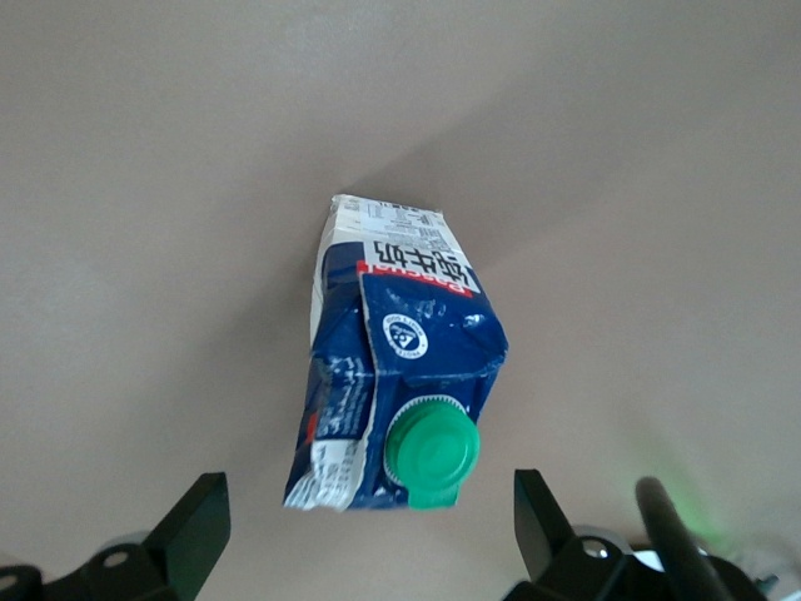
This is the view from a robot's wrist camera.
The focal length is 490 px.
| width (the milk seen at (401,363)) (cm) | 6.5 |
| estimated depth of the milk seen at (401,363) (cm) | 15.4 |
